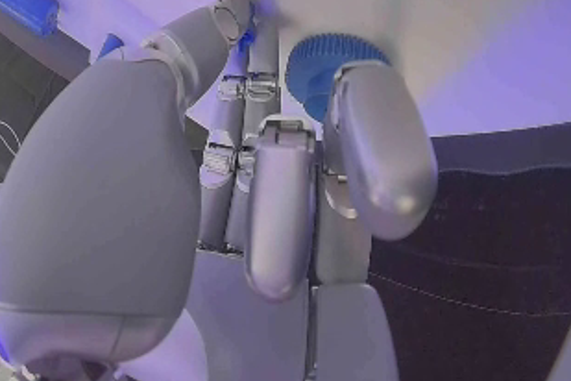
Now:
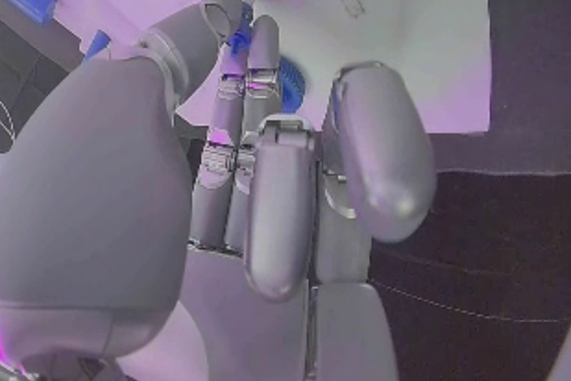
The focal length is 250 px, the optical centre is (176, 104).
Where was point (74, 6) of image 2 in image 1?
[79, 8]
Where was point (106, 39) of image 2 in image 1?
[117, 43]
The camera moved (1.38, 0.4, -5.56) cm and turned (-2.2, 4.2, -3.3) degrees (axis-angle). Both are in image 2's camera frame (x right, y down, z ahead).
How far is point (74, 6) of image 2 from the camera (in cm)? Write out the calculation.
Same point in image 1: (79, 8)
Lens distortion: too large to triangulate
Depth by eye ≈ 26.4 cm
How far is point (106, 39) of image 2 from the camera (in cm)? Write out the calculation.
Same point in image 1: (117, 43)
Lens distortion: too large to triangulate
Depth by eye ≈ 24.4 cm
